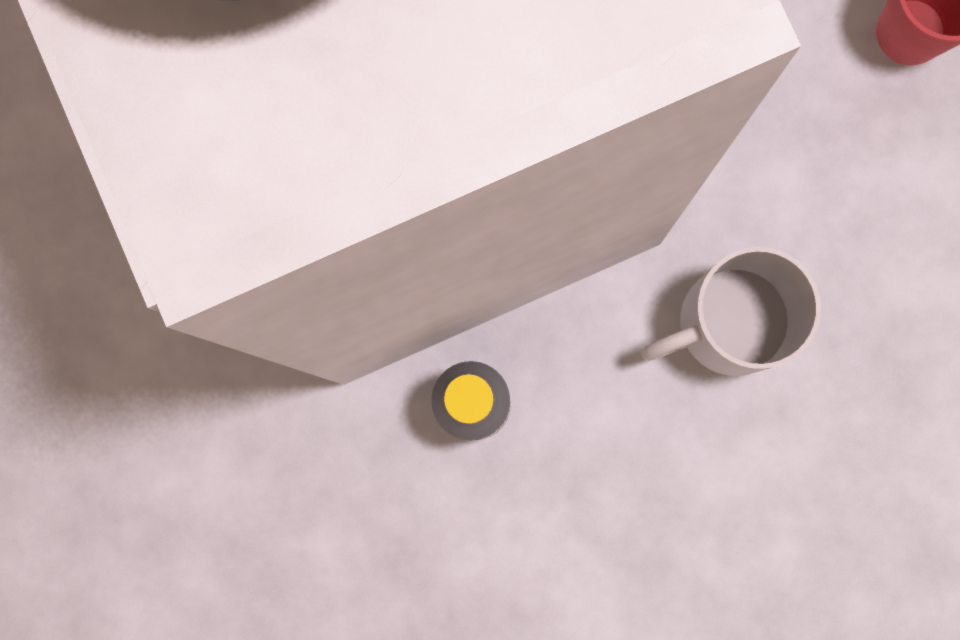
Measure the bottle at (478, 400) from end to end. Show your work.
Physical span ≈ 5.0 cm
Edges: (431, 400), (510, 400)
Apparent span = 510 − 431 = 79 px
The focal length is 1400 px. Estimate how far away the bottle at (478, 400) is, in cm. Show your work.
Depth = focal length × physical span / apparent span = 1400 × 5.0 / 79 = 88.6 cm
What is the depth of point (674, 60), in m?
0.492
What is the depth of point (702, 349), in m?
0.923
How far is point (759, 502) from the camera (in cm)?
96.8
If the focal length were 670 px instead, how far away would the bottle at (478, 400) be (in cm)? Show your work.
Depth = focal length × physical span / apparent span = 670 × 5.0 / 79 = 42.4 cm
